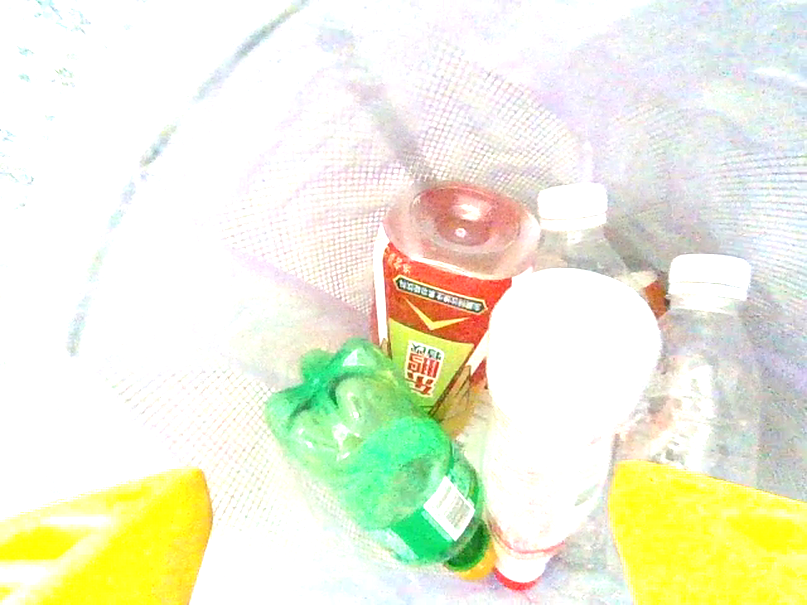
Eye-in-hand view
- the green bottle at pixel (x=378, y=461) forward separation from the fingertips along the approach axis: 8 centimeters
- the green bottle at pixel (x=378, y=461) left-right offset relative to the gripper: left 1 centimeter
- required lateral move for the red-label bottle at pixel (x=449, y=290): right
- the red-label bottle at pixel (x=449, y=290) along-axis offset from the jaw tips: 11 centimeters
